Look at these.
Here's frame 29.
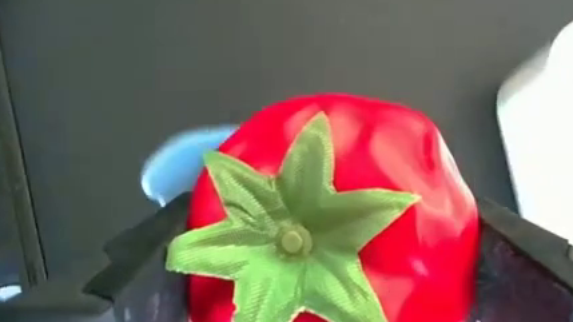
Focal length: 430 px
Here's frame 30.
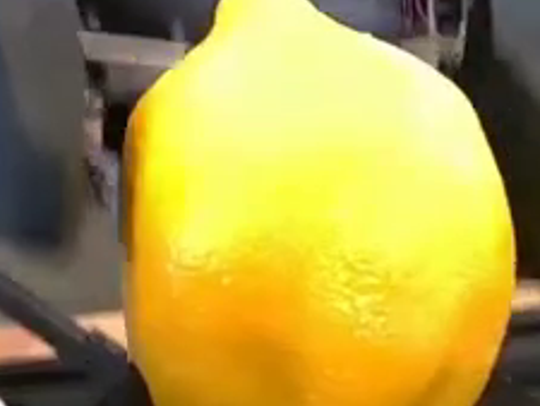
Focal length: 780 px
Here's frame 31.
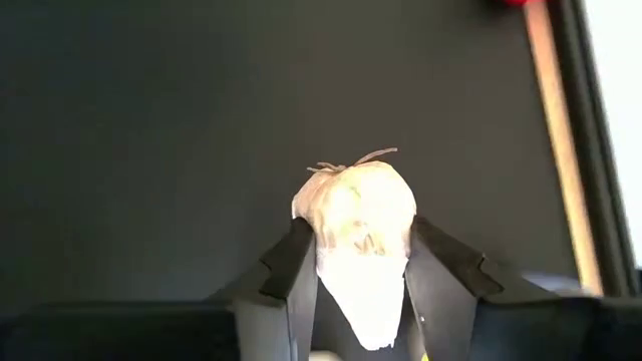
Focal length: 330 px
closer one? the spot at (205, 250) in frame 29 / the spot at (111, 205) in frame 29 The closer one is the spot at (205, 250) in frame 29.
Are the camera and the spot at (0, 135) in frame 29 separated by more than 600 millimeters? no
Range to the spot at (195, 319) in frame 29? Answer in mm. The spot at (195, 319) in frame 29 sits about 88 millimeters away.
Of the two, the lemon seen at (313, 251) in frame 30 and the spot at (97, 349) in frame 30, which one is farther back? The spot at (97, 349) in frame 30.
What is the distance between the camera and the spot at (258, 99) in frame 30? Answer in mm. 89 millimeters.
